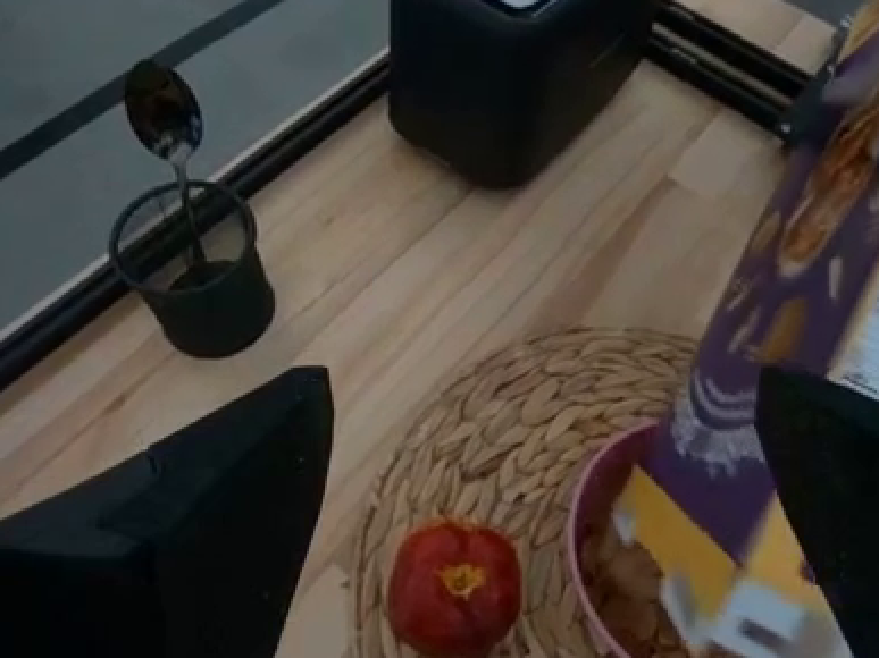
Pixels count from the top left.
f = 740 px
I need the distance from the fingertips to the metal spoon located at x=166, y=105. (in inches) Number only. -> 16.2
